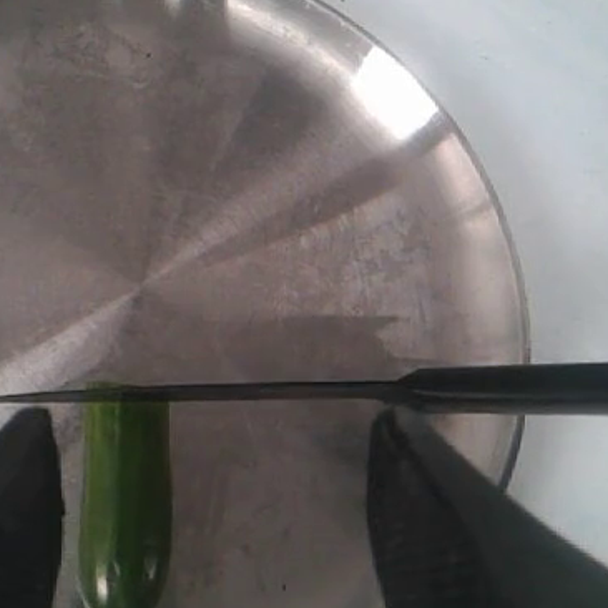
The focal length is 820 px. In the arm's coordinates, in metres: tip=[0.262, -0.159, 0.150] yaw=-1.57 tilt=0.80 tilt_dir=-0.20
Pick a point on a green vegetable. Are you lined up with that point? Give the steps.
Green vegetable: at (125, 520)
Spot straight below the gripper: (125, 536)
Offset right in the picture ≈ -0.001 m
Offset up in the picture ≈ 0.005 m
Picture right, in the arm's axes = (cos(yaw), sin(yaw)) = (cos(-1.57), sin(-1.57)) = (0.001, -1.000)
Picture up, in the arm's axes = (-sin(yaw), cos(yaw)) = (1.000, 0.001)
Move = offset right · picture right + offset up · picture up = -0.001 · (0.001, -1.000) + 0.005 · (1.000, 0.001) = (0.005, 0.001) m
Goal = tip + move = (0.262, -0.159) + (0.005, 0.001) = (0.267, -0.158) m
Distance to move = √(0.005² + 0.001²) = 0.005 m
Lined up (within 0.02 m)? 0.005 < 0.02, so yes
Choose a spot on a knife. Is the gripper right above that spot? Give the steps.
Knife: at (339, 389)
Spot straight below the gripper: (125, 536)
Offset right in the picture ≈ 0.071 m
Offset up in the picture ≈ 0.049 m
Picture right, in the arm's axes = (cos(yaw), sin(yaw)) = (cos(-1.57), sin(-1.57)) = (0.001, -1.000)
Picture up, in the arm's axes = (-sin(yaw), cos(yaw)) = (1.000, 0.001)
Move = offset right · picture right + offset up · picture up = 0.071 · (0.001, -1.000) + 0.049 · (1.000, 0.001) = (0.049, -0.071) m
Goal = tip + move = (0.262, -0.159) + (0.049, -0.071) = (0.311, -0.230) m
Distance to move = √(0.049² + (-0.071)²) = 0.086 m
Lined up (within 0.02 m)? 0.086 ≥ 0.02, so no
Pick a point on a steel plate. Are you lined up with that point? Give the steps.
Steel plate: at (90, 137)
Spot straight below the gripper: (125, 536)
Offset right in the picture ≈ -0.016 m
Offset up in the picture ≈ 0.138 m
Picture right, in the arm's axes = (cos(yaw), sin(yaw)) = (cos(-1.57), sin(-1.57)) = (0.001, -1.000)
Picture up, in the arm's axes = (-sin(yaw), cos(yaw)) = (1.000, 0.001)
Move = offset right · picture right + offset up · picture up = -0.016 · (0.001, -1.000) + 0.138 · (1.000, 0.001) = (0.138, 0.016) m
Goal = tip + move = (0.262, -0.159) + (0.138, 0.016) = (0.400, -0.143) m
Distance to move = √(0.138² + 0.016²) = 0.139 m
Lined up (within 0.02 m)? 0.139 ≥ 0.02, so no
